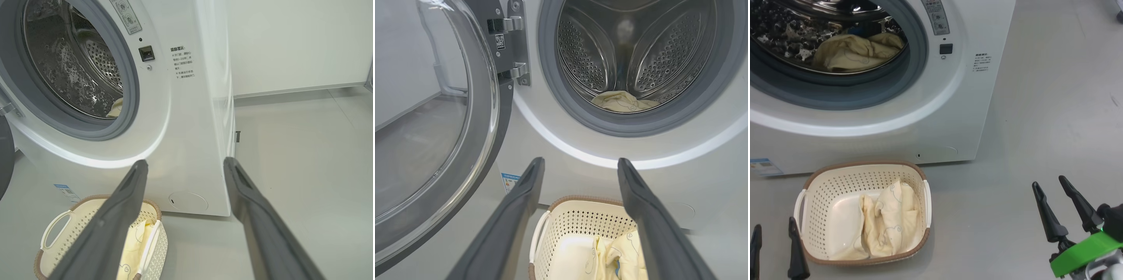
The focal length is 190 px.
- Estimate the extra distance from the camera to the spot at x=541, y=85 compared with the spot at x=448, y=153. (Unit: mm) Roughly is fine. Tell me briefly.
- Something like 71 millimeters.
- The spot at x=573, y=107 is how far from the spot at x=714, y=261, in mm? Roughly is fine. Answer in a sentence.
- It's about 534 millimeters.
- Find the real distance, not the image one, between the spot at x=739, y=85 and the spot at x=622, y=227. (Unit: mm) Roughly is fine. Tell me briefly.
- approx 402 millimeters
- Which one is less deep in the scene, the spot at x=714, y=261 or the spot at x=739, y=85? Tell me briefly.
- The spot at x=739, y=85.
